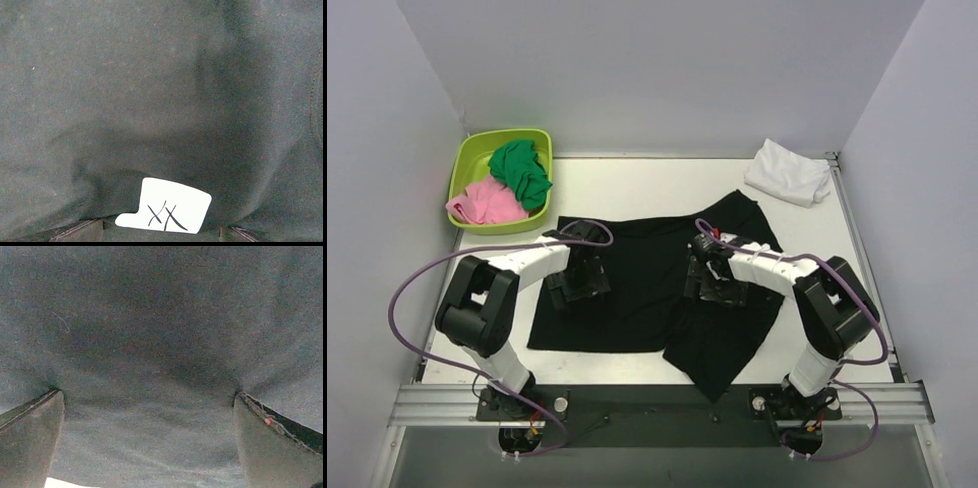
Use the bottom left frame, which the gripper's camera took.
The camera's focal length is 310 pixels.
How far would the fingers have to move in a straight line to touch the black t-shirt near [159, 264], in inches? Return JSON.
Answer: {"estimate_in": 2.8}
